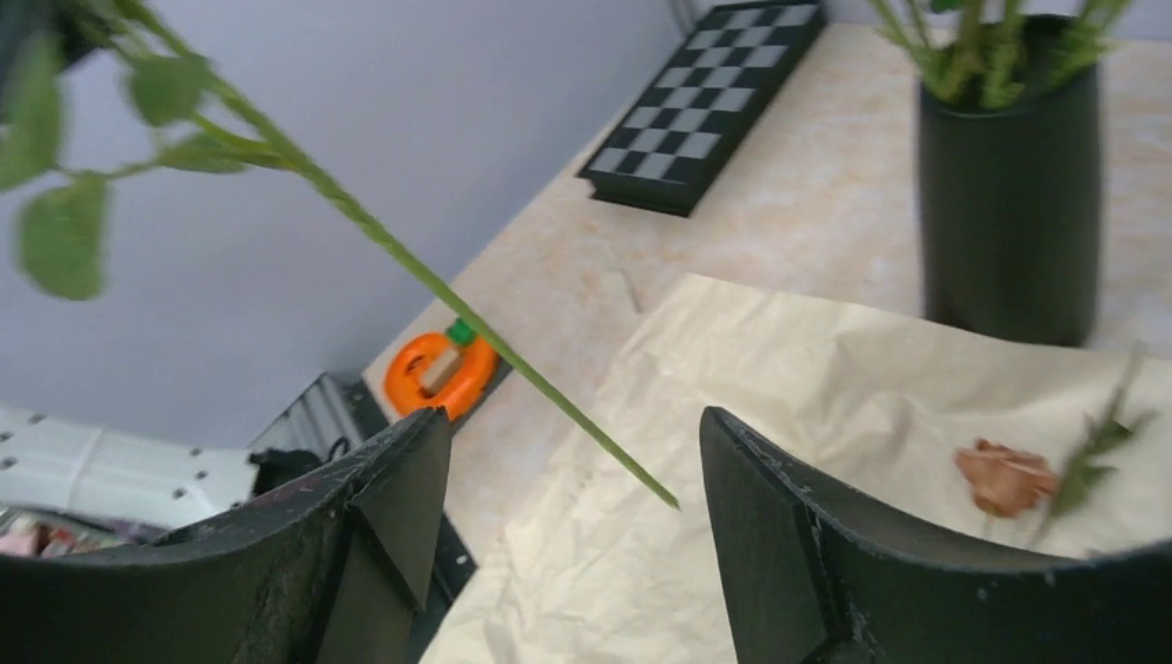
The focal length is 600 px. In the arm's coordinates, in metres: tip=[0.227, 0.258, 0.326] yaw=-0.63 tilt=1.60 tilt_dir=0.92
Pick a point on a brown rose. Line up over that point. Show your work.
Brown rose: at (1010, 477)
Where the gripper would land: below the picture
Gap right in the picture ≈ 0.137 m
Gap up in the picture ≈ 0.077 m
Picture right, in the arm's axes = (cos(yaw), sin(yaw)) = (cos(-0.63), sin(-0.63)) = (0.808, -0.589)
Picture up, in the arm's axes = (-sin(yaw), cos(yaw)) = (0.589, 0.808)
Move = gap right * picture right + gap up * picture up = 0.137 * (0.808, -0.589) + 0.077 * (0.589, 0.808) = (0.156, -0.018) m
Goal = tip + move = (0.227, 0.258) + (0.156, -0.018) = (0.383, 0.240) m
Length of the move = sqrt(0.156^2 + (-0.018)^2) = 0.157 m
Lined up before the move (within 0.02 m)? 0.157 >= 0.02, so no
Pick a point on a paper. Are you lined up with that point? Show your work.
Paper: at (872, 388)
Where the gripper would land: below the picture
Gap right in the picture ≈ 0.088 m
Gap up in the picture ≈ 0.166 m
Picture right, in the arm's axes = (cos(yaw), sin(yaw)) = (cos(-0.63), sin(-0.63)) = (0.808, -0.589)
Picture up, in the arm's axes = (-sin(yaw), cos(yaw)) = (0.589, 0.808)
Move = gap right * picture right + gap up * picture up = 0.088 * (0.808, -0.589) + 0.166 * (0.589, 0.808) = (0.169, 0.082) m
Goal = tip + move = (0.227, 0.258) + (0.169, 0.082) = (0.396, 0.340) m
Length of the move = sqrt(0.169^2 + 0.082^2) = 0.188 m
Lined up (within 0.02 m)? 0.188 >= 0.02, so no
